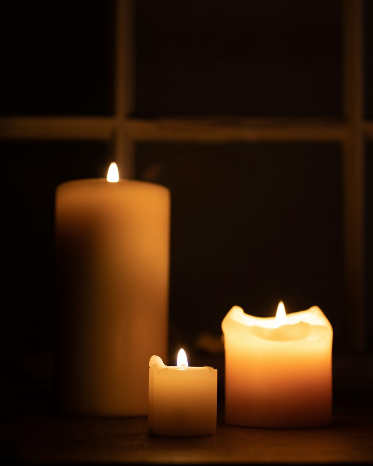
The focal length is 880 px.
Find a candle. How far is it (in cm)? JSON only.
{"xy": [111, 291], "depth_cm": 57.8}
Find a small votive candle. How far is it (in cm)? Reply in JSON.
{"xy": [181, 398], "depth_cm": 51.6}
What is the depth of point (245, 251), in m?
0.77
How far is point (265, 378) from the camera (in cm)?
54.5
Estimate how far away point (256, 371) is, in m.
0.55
